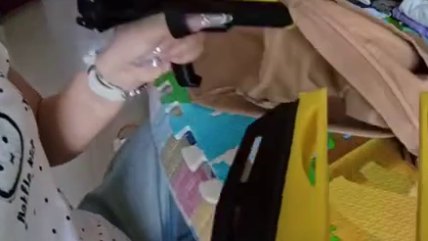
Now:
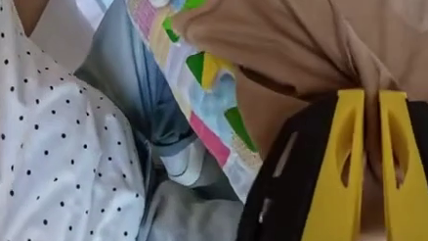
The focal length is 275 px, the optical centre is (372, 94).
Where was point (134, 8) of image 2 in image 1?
[173, 175]
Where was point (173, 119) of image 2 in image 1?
out of view
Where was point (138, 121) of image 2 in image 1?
out of view
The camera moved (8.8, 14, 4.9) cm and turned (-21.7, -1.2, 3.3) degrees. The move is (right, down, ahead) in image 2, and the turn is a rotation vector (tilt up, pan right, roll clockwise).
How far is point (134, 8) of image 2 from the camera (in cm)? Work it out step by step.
In image 1: (173, 175)
Lens distortion: too large to triangulate
Depth ≈ 34.6 cm
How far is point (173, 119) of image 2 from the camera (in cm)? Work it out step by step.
In image 1: out of view, so can't triangulate
Depth ≈ 63.4 cm
